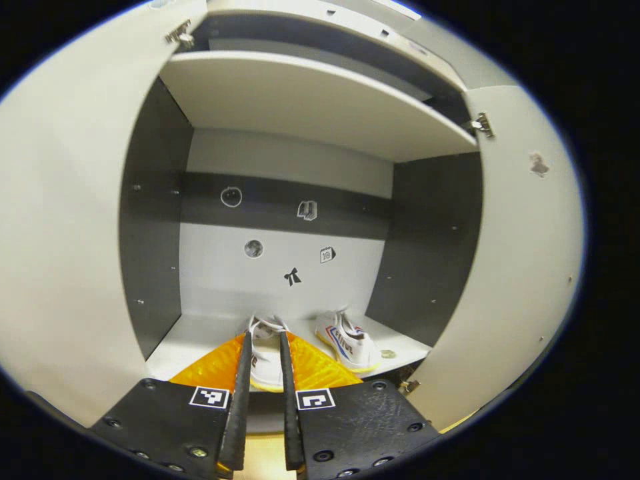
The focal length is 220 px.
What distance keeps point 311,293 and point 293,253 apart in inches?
4.82

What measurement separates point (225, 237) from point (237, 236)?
0.085 feet

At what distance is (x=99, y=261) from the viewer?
95 mm

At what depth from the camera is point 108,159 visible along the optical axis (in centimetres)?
8.9

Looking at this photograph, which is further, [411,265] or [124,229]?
[411,265]

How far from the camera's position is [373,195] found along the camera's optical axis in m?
0.476

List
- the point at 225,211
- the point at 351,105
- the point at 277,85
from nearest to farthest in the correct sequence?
the point at 277,85
the point at 351,105
the point at 225,211

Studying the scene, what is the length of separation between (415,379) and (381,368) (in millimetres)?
136

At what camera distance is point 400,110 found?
0.243 m

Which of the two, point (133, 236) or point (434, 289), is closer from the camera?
point (133, 236)

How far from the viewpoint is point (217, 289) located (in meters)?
0.411

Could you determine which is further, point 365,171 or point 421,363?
point 365,171

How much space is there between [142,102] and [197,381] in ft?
0.832

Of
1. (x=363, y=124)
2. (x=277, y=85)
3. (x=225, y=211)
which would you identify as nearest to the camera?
(x=277, y=85)

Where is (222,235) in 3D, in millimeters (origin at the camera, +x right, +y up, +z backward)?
(-192, 10, -389)

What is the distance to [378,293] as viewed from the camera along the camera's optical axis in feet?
1.710

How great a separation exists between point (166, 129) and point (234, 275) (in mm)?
345

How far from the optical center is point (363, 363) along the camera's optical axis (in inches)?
9.35

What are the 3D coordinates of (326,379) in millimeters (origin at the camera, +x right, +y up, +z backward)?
(7, -74, -81)

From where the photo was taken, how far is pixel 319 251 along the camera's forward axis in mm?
463

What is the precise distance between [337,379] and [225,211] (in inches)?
15.02

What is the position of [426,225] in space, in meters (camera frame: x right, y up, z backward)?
(0.219, 0.034, -0.396)

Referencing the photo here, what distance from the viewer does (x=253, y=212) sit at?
39.7 cm
